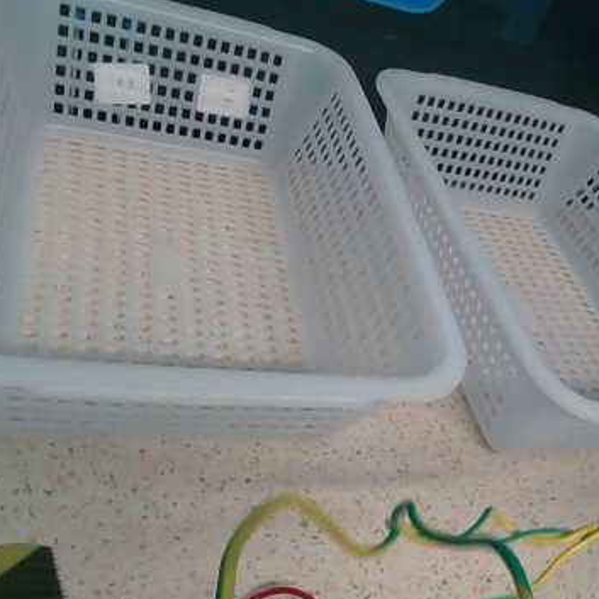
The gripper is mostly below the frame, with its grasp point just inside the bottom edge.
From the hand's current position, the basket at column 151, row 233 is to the left.
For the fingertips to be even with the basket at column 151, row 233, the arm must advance 0.374 metres.
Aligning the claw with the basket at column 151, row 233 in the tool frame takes 0.141 metres left and 0.071 metres down.
